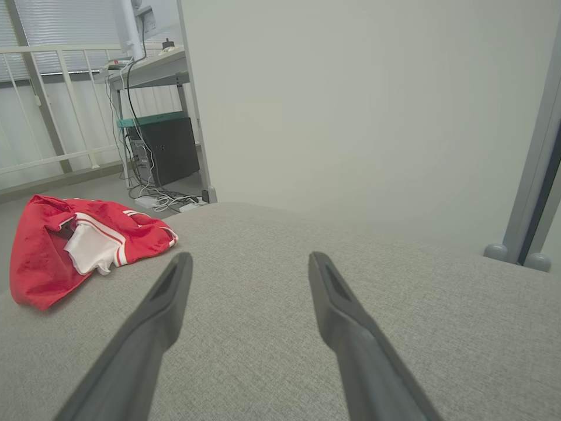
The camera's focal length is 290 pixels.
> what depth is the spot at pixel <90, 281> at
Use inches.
I'd estimate 13.7 in.
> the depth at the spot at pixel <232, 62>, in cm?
91.5 cm.
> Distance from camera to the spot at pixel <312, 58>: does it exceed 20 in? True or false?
True
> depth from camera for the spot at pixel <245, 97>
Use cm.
The camera is 93.3 cm from the spot at pixel <245, 97>.
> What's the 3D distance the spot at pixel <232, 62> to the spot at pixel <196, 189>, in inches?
I'd say 51.7 in.
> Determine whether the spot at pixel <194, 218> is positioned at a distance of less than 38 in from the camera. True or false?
True
